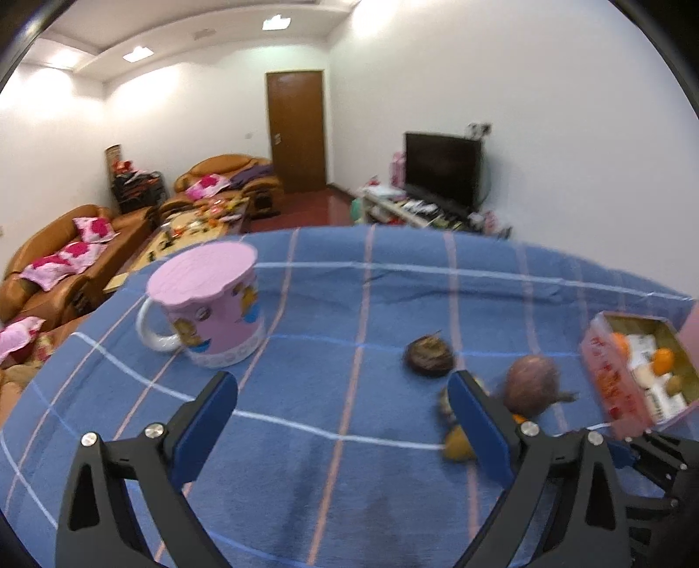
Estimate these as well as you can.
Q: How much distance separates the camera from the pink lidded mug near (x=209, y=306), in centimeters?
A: 18.1 centimeters
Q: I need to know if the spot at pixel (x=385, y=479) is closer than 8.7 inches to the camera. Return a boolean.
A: True
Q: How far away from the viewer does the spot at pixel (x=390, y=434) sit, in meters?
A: 0.163 meters
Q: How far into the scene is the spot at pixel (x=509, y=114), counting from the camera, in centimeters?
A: 99.0 centimeters
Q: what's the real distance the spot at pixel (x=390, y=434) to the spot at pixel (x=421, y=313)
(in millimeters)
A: 129 millimeters
